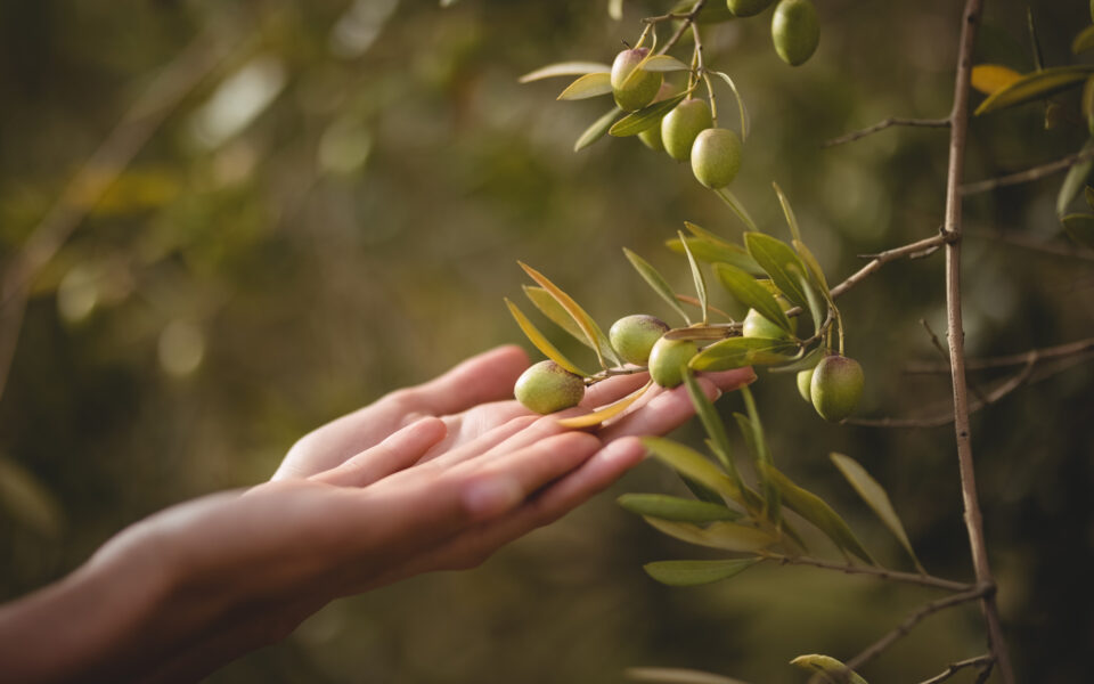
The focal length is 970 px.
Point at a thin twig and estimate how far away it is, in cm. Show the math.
Position in the image: (871, 571)
Edge pixels: (761, 555), (973, 587)
Size in the image = √((973 - 761)² + (587 - 555)²) = 214 px
True size ≈ 5.8 cm
Depth = focal length × true size / size in the image = 970 × 5.8 / 214 = 26.3 cm
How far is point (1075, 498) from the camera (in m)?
0.48
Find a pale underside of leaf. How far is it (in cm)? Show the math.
Position in the image: (875, 499)
Edge pixels: (840, 454), (923, 571)
Size in the image = √((923 - 840)² + (571 - 454)²) = 143 px
True size ≈ 4.2 cm
Depth = focal length × true size / size in the image = 970 × 4.2 / 143 = 28.5 cm
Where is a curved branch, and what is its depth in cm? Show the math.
Position in the image: (884, 127)
Edge pixels: (821, 145), (948, 117)
Size in the image = √((948 - 821)² + (145 - 117)²) = 130 px
True size ≈ 4.2 cm
Depth = focal length × true size / size in the image = 970 × 4.2 / 130 = 31.3 cm
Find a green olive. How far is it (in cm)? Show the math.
Position in the image: (548, 388)
Edge pixels: (513, 388), (584, 388)
Size in the image = 584 - 513 = 71 px
True size ≈ 2.6 cm
Depth = focal length × true size / size in the image = 970 × 2.6 / 71 = 35.5 cm
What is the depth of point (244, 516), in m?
0.28
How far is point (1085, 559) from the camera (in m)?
0.48
